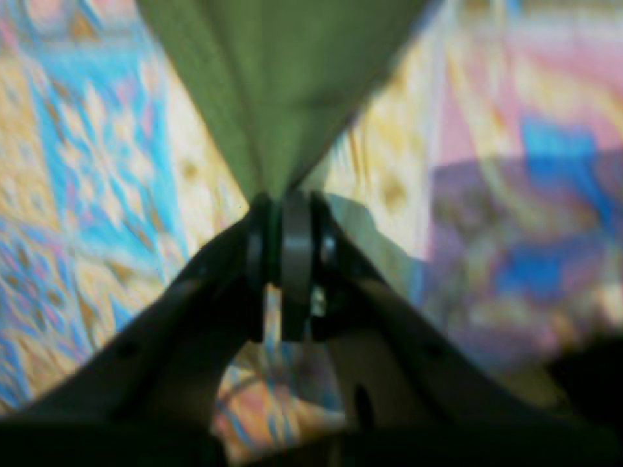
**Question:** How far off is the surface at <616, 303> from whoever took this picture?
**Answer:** About 9.0 centimeters.

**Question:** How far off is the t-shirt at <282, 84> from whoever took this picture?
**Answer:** About 10.0 centimeters.

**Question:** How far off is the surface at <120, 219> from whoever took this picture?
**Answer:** About 15.8 centimeters.

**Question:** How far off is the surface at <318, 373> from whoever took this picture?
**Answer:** About 14.2 centimeters.

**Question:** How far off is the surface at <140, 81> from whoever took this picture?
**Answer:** About 12.9 centimeters.

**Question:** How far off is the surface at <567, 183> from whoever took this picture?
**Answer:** About 8.7 centimeters.

